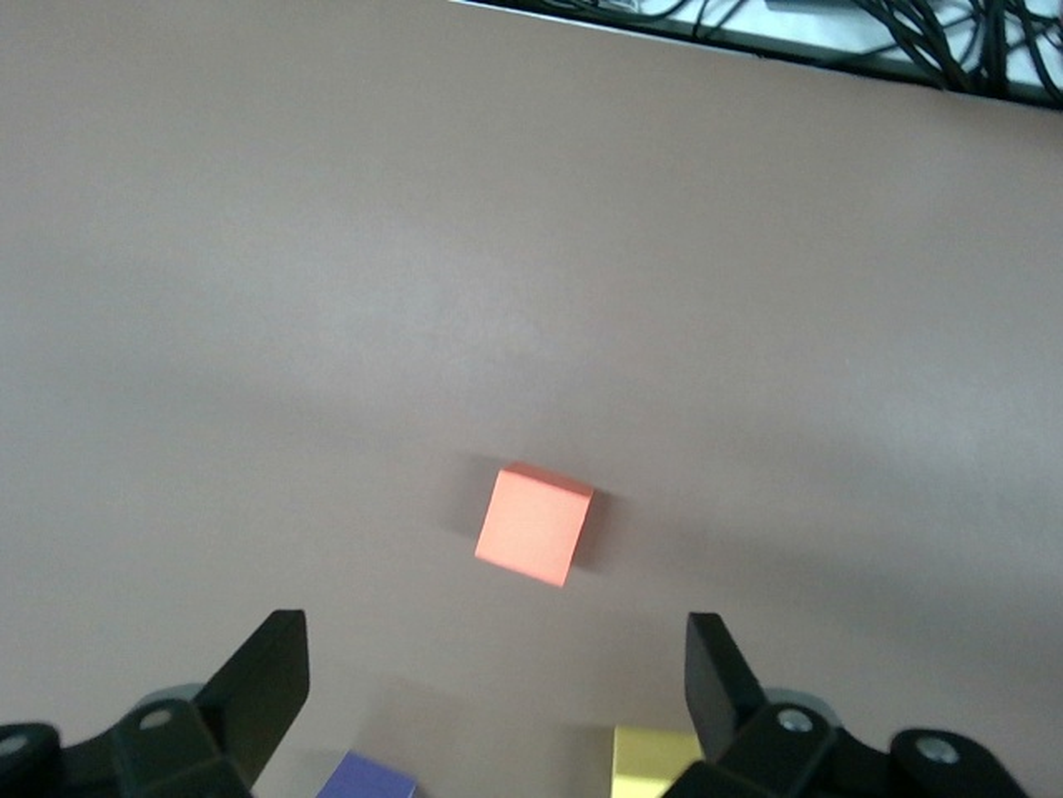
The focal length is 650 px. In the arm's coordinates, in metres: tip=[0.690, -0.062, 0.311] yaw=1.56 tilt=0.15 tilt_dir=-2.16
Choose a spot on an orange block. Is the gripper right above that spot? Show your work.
Orange block: at (537, 511)
Spot straight below the gripper: (573, 499)
Error right in the image ≈ -0.023 m
Error up in the image ≈ -0.007 m
Image right, in the arm's axes = (cos(yaw), sin(yaw)) = (cos(1.56), sin(1.56)) = (0.011, 1.000)
Image up, in the arm's axes = (-sin(yaw), cos(yaw)) = (-1.000, 0.011)
Move = error right × image right + error up × image up = -0.023 × (0.011, 1.000) + (-0.007) × (-1.000, 0.011) = (0.007, -0.023) m
Goal = tip + move = (0.690, -0.062) + (0.007, -0.023) = (0.697, -0.085) m
Length of the move = √(0.007² + (-0.023)²) = 0.024 m
Lined up (within 0.02 m)? 0.024 ≥ 0.02, so no
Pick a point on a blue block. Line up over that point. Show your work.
Blue block: at (359, 772)
Spot straight below the gripper: (573, 499)
Error right in the image ≈ -0.172 m
Error up in the image ≈ -0.219 m
Image right, in the arm's axes = (cos(yaw), sin(yaw)) = (cos(1.56), sin(1.56)) = (0.011, 1.000)
Image up, in the arm's axes = (-sin(yaw), cos(yaw)) = (-1.000, 0.011)
Move = error right × image right + error up × image up = -0.172 × (0.011, 1.000) + (-0.219) × (-1.000, 0.011) = (0.217, -0.174) m
Goal = tip + move = (0.690, -0.062) + (0.217, -0.174) = (0.907, -0.236) m
Length of the move = √(0.217² + (-0.174)²) = 0.278 m
Already lined up (within 0.02 m)? 0.278 ≥ 0.02, so no
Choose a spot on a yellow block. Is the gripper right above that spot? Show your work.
Yellow block: at (651, 757)
Spot straight below the gripper: (573, 499)
Error right in the image ≈ 0.050 m
Error up in the image ≈ -0.183 m
Image right, in the arm's axes = (cos(yaw), sin(yaw)) = (cos(1.56), sin(1.56)) = (0.011, 1.000)
Image up, in the arm's axes = (-sin(yaw), cos(yaw)) = (-1.000, 0.011)
Move = error right × image right + error up × image up = 0.050 × (0.011, 1.000) + (-0.183) × (-1.000, 0.011) = (0.184, 0.048) m
Goal = tip + move = (0.690, -0.062) + (0.184, 0.048) = (0.874, -0.014) m
Length of the move = √(0.184² + 0.048²) = 0.190 m
Lined up (within 0.02 m)? 0.190 ≥ 0.02, so no
